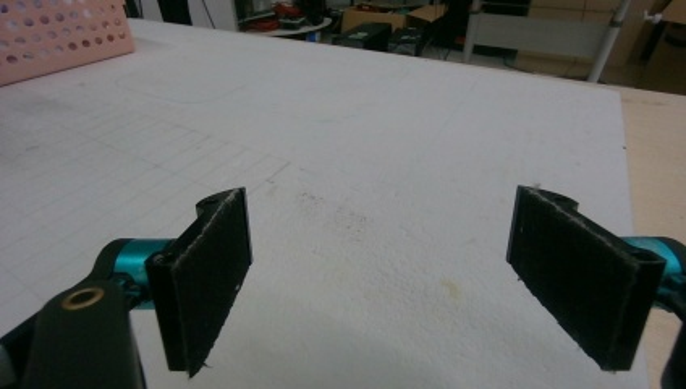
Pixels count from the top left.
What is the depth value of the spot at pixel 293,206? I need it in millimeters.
199
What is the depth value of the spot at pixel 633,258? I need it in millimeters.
61
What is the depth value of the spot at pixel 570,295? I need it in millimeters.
74
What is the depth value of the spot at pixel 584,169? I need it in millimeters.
226
